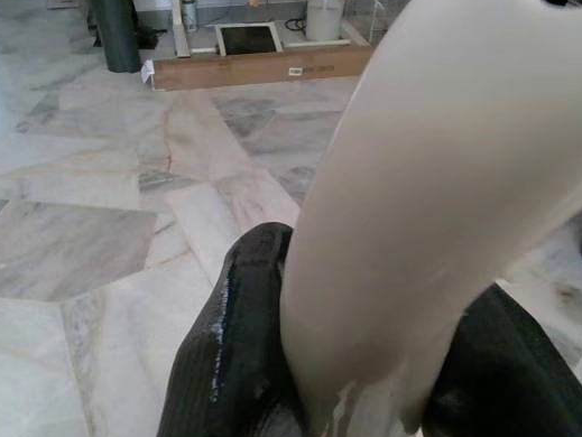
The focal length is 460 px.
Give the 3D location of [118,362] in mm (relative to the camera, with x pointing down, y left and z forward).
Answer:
(273, 328, 841)

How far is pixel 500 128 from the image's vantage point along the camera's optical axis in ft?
0.236

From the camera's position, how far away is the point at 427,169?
79 mm

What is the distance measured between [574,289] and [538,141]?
45.86 inches

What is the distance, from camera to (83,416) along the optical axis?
76.8 cm

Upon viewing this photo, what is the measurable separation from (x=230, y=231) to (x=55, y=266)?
403 mm

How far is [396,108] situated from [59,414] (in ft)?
2.902

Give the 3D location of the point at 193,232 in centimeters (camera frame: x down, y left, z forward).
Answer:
(3.4, 23.8, 109.9)

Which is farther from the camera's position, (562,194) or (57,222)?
(57,222)

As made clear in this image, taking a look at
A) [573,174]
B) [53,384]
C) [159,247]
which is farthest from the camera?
[159,247]

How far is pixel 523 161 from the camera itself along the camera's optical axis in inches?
2.85

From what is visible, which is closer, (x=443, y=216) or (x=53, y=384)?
(x=443, y=216)

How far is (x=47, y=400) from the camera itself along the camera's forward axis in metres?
0.784

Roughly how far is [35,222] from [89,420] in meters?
0.553

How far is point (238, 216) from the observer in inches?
45.22

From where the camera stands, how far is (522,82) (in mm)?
70

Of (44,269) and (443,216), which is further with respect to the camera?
(44,269)

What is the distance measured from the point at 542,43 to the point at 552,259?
1212 millimetres

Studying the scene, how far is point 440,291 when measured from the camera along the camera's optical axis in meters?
0.092

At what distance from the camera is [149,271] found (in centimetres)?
100.0

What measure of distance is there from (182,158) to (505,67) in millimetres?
1308

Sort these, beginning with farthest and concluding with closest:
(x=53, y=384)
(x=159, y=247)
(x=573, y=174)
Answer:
(x=159, y=247) > (x=53, y=384) > (x=573, y=174)

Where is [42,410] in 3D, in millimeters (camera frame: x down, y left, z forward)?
(337, 436, 771)
